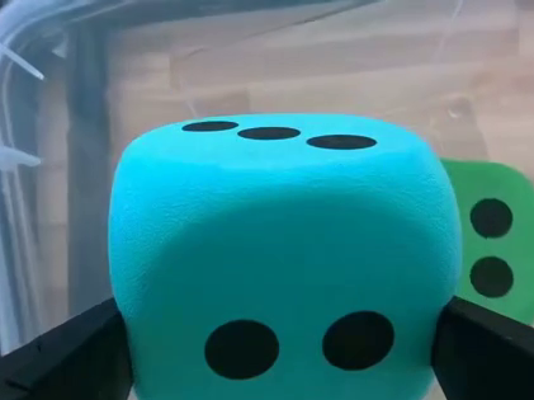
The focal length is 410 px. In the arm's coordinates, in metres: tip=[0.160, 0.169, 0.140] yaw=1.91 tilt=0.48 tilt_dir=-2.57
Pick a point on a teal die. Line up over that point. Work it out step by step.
Teal die: at (282, 280)
Spot straight below the gripper: (285, 303)
Offset right in the picture ≈ 0.000 m
Offset up in the picture ≈ 0.006 m
Picture right, in the arm's axes = (cos(yaw), sin(yaw)) = (cos(1.91), sin(1.91)) = (-0.333, 0.943)
Picture up, in the arm's axes = (-sin(yaw), cos(yaw)) = (-0.943, -0.333)
Move = offset right × picture right + offset up × picture up = 0.000 × (-0.333, 0.943) + 0.006 × (-0.943, -0.333) = (-0.006, -0.002) m
Target = tip + move = (0.160, 0.169) + (-0.006, -0.002) = (0.154, 0.167) m
Length of the move = √((-0.006)² + (-0.002)²) = 0.006 m
Lined up already (within 0.02 m)? 0.006 < 0.02, so yes
